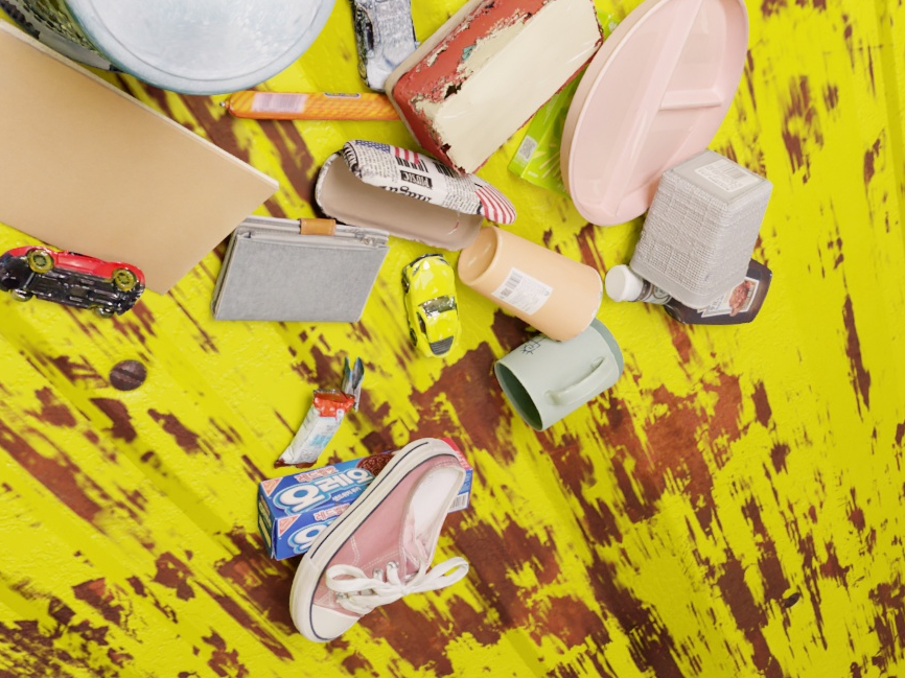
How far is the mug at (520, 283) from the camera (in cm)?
88.4
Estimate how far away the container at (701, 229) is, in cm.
91.1
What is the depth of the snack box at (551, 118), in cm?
85.2
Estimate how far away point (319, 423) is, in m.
0.870
